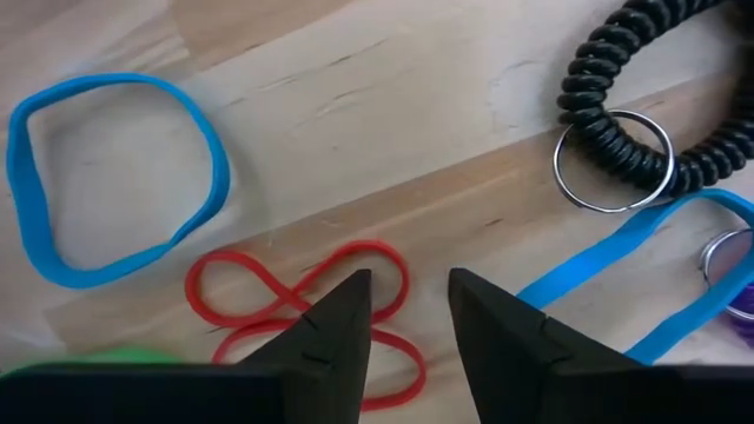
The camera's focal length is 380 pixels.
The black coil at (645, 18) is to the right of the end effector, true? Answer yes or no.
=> Yes.
